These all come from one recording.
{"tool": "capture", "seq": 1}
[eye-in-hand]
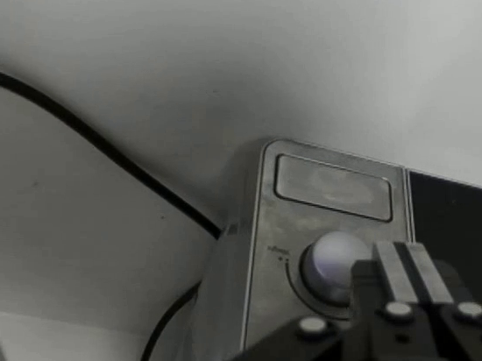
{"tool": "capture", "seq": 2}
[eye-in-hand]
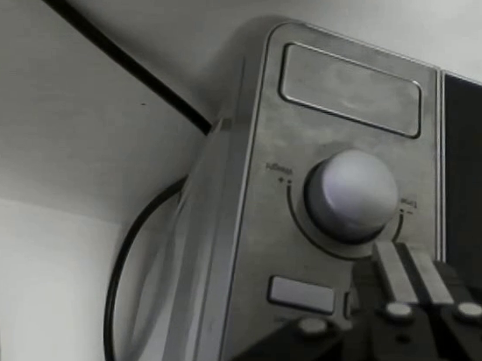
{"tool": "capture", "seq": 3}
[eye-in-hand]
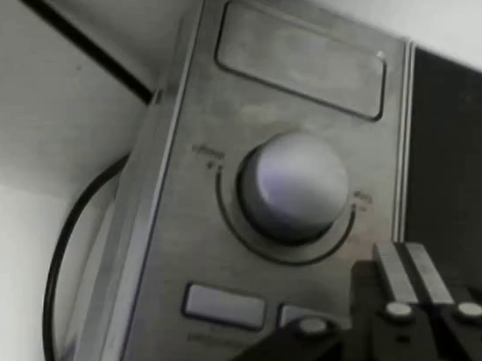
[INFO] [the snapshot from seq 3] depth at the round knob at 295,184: 17.0cm
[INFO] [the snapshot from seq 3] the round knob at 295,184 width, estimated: 3.3cm
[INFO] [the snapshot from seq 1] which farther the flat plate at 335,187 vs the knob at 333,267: the flat plate
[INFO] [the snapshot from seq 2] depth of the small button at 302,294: 19.4cm
